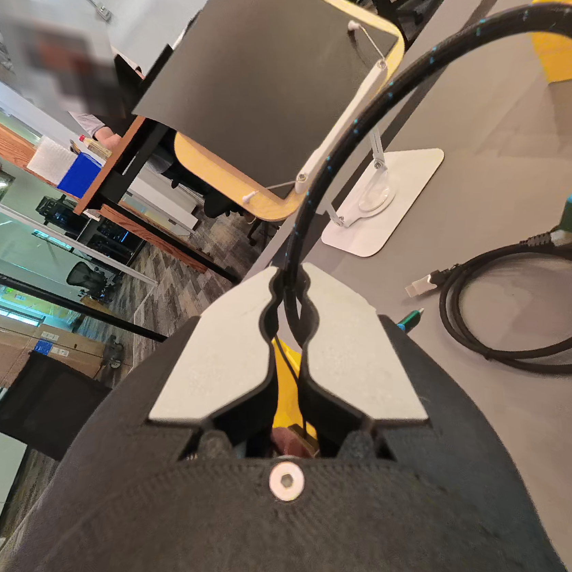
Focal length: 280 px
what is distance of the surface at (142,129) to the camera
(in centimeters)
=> Approx. 147.2 cm
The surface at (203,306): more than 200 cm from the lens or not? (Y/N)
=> Y
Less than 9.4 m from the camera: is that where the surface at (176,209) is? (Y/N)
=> Y
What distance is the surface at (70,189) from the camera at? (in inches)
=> Approx. 54.7 in
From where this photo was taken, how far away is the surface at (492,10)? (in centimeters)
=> Approx. 55.8 cm
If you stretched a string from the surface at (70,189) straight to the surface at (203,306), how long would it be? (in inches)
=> Approx. 55.3 in
